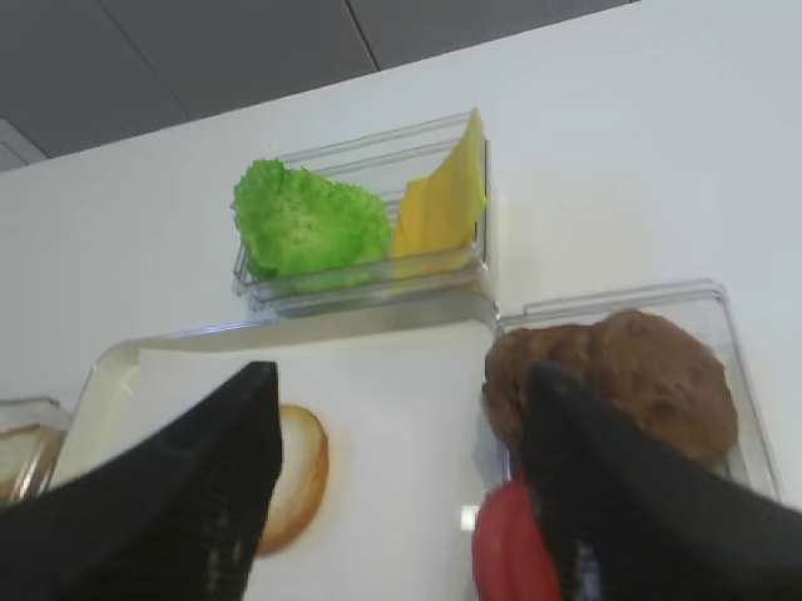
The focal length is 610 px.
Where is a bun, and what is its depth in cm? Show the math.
Position in the image: (298, 491)
Edge pixels: (287, 543), (309, 411)
Size in pixels = √((309 − 287)² + (543 − 411)²) = 134 px
True size ≈ 8.6 cm
Distance from the camera = focal length × true size ÷ size in pixels = 610 × 8.6 ÷ 134 = 39.1 cm
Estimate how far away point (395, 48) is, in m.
0.92
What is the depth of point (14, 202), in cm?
81.0
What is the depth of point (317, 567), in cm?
39.0
